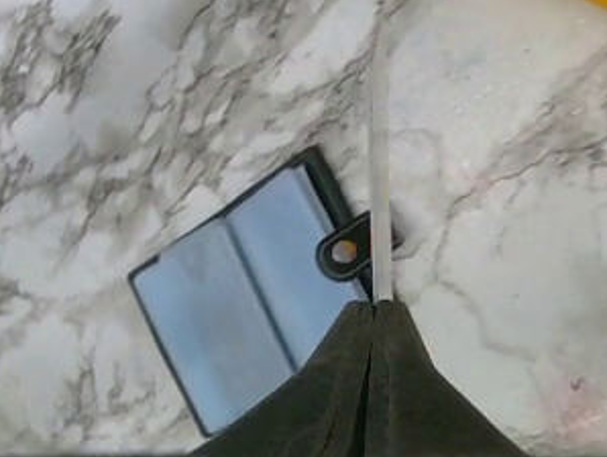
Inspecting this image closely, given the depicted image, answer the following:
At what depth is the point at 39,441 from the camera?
577 millimetres

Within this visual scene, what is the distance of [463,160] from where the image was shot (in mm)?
336

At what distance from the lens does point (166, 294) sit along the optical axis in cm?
45.1

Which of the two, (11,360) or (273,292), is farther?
(11,360)

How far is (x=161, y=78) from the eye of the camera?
1.426 feet

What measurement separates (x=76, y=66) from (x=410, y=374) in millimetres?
412

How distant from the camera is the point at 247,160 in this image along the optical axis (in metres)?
0.41

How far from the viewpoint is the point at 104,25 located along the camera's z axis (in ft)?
1.49

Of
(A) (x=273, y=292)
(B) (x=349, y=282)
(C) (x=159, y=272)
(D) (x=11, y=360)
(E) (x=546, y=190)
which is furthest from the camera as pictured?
(D) (x=11, y=360)

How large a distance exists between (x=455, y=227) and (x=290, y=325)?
10.3 centimetres

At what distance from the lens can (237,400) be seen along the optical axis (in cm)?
43.5

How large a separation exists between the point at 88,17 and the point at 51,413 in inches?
10.41

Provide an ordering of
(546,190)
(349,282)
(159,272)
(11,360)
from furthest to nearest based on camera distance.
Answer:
(11,360), (159,272), (349,282), (546,190)

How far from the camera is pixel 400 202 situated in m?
0.36

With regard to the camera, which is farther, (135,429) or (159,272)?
(135,429)

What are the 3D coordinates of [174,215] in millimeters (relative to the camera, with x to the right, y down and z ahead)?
(-69, -7, 450)

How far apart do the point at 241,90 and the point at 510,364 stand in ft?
0.61

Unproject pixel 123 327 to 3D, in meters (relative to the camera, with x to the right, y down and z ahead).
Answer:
(-0.106, 0.059, 0.497)

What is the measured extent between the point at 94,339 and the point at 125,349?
0.088ft

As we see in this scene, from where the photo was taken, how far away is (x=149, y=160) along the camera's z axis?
0.45 m

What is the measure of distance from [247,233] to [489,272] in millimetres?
127

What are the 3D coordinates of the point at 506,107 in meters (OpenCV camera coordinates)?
(0.083, -0.050, 0.319)

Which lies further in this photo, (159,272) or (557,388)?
(159,272)
